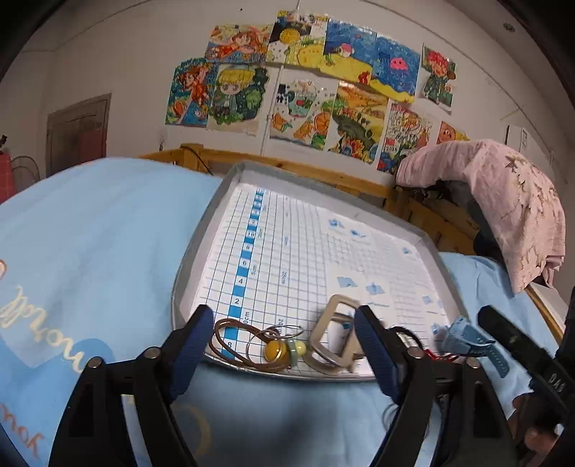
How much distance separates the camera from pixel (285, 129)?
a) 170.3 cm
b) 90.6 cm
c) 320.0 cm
b

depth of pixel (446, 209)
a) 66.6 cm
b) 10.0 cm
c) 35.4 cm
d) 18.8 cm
a

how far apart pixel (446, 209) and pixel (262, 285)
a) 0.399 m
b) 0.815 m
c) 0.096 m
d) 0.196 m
b

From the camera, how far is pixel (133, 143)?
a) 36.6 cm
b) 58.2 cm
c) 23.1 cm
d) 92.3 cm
d

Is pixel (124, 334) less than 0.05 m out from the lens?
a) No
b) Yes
a

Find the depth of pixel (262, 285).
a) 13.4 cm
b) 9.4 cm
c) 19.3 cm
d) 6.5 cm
c

